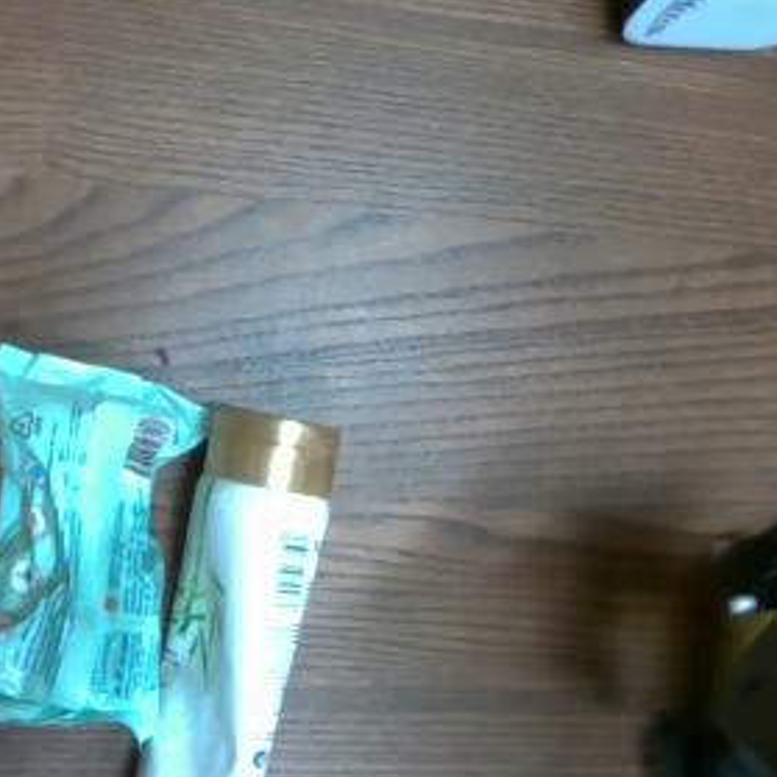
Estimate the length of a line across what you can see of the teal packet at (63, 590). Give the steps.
Physical size ≈ 12.3 cm
Edge pixels: (35, 723), (110, 372)
Size in the image = √((110 − 35)² + (723 − 372)²) = 359 px
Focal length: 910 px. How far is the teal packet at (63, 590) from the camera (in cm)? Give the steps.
Distance = focal length × physical size / size in the image = 910 × 12.3 / 359 = 31.2 cm
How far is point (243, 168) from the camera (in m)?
0.368
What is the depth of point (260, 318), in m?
0.363
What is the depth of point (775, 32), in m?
0.400
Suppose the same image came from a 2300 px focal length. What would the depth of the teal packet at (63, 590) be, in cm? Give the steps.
Distance = focal length × physical size / size in the image = 2300 × 12.3 / 359 = 78.8 cm
